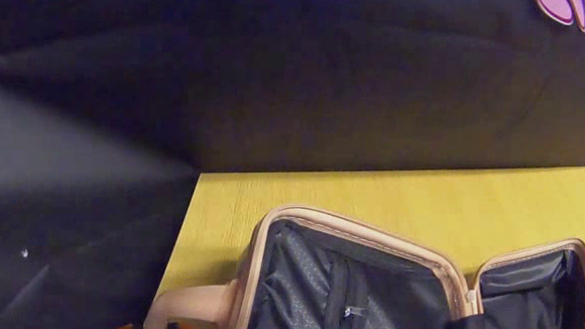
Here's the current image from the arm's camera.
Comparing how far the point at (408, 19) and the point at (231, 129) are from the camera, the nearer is the point at (408, 19).
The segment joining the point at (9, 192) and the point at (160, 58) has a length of 0.288 m.
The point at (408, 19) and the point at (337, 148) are 0.229 m apart.
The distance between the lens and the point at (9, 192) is 0.307 m.
